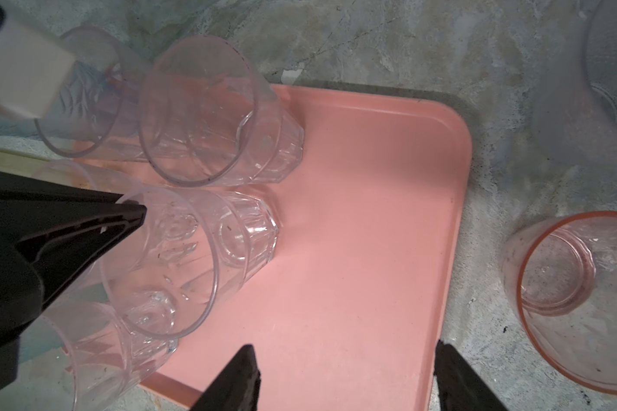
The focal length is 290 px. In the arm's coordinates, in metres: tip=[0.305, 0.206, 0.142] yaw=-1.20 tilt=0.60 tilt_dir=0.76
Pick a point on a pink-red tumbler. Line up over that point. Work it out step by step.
Pink-red tumbler: pixel (611, 302)
Spot straight below the gripper: (385, 280)
Error right in the picture ≈ 0.139 m
Error up in the picture ≈ -0.002 m
Picture right, in the arm's axes = (cos(yaw), sin(yaw)) = (cos(-1.20), sin(-1.20)) = (0.362, -0.932)
Picture up, in the arm's axes = (-sin(yaw), cos(yaw)) = (0.932, 0.362)
Move = error right * picture right + error up * picture up = 0.139 * (0.362, -0.932) + (-0.002) * (0.932, 0.362) = (0.048, -0.130) m
Target = tip + move = (0.305, 0.206) + (0.048, -0.130) = (0.353, 0.076) m
Length of the move = sqrt(0.048^2 + (-0.130)^2) = 0.139 m
Lined up before the move (within 0.02 m)? 0.139 >= 0.02, so no
